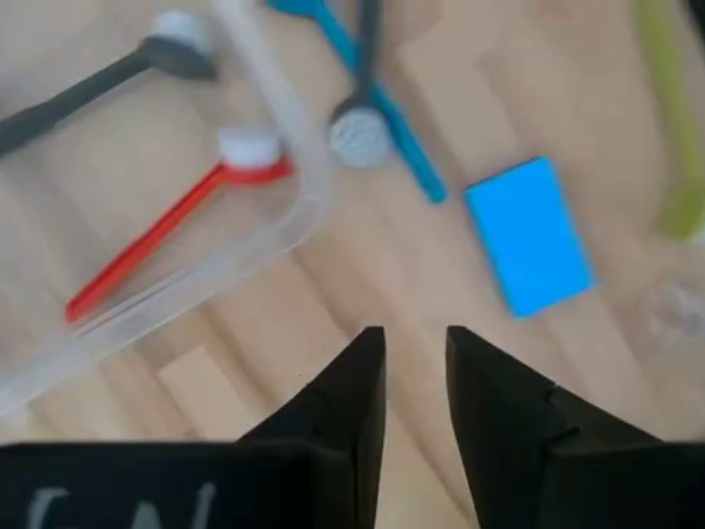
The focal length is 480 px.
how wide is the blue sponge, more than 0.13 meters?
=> no
